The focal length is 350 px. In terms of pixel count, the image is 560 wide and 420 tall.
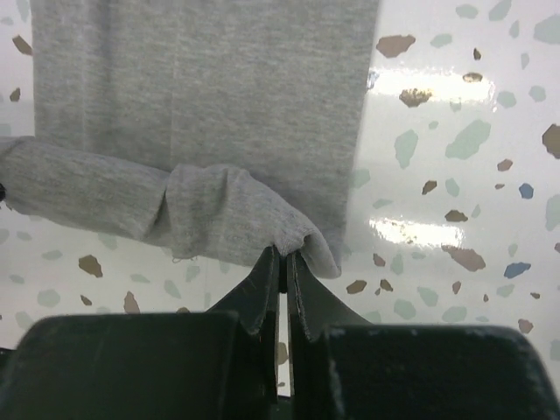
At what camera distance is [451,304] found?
22.2 centimetres

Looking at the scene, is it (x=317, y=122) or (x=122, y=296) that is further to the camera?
(x=122, y=296)

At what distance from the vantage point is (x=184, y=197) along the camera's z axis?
175mm

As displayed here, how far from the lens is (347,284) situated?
22.7 cm

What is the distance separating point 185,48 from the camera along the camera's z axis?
0.671ft

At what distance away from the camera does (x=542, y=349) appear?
8.73 inches

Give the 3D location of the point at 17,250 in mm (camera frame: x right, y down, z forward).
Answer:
(-197, 26, 249)

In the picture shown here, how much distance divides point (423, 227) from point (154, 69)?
0.192 m

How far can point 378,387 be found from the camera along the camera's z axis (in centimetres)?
3.0

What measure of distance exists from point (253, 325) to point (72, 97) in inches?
8.68

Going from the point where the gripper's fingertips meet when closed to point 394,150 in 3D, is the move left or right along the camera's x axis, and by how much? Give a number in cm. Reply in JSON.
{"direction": "right", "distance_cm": 6.5}

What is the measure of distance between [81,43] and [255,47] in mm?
109

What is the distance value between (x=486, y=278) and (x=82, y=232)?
0.272 metres

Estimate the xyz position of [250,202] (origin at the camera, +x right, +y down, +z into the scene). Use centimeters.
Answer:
(-1.7, -0.6, 16.4)

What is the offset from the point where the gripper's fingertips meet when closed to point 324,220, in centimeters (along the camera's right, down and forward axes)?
(2.5, -1.4, 6.9)

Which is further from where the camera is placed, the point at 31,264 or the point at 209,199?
the point at 31,264

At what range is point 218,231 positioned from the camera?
0.591ft

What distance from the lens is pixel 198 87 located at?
209mm

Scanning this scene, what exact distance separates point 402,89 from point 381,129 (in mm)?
24

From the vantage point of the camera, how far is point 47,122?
224mm

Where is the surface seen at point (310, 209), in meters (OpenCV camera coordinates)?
(0.015, -0.004, 0.218)

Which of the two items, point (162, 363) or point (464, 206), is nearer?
point (162, 363)

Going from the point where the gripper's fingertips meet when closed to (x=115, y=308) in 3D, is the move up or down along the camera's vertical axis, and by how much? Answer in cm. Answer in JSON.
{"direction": "down", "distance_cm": 5.0}

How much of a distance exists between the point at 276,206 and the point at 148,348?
0.129m

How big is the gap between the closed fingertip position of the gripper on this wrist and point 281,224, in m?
0.014

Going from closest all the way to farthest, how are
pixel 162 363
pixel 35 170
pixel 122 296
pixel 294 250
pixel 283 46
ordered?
pixel 162 363
pixel 294 250
pixel 35 170
pixel 283 46
pixel 122 296

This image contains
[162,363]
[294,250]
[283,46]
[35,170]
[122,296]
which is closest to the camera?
[162,363]
